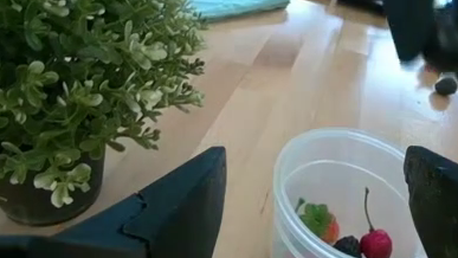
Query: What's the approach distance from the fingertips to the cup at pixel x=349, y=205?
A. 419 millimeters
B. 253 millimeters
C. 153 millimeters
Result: C
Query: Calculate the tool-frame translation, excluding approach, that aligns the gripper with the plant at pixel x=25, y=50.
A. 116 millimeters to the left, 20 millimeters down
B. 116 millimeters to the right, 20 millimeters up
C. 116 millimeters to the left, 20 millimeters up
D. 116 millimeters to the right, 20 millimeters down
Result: C
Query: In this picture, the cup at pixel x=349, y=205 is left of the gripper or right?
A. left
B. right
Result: B
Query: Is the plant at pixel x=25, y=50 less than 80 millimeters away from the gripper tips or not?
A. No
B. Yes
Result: A
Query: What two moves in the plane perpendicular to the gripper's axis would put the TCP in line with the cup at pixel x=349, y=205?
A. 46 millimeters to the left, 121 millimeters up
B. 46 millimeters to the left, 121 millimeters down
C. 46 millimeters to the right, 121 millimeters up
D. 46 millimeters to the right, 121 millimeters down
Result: D
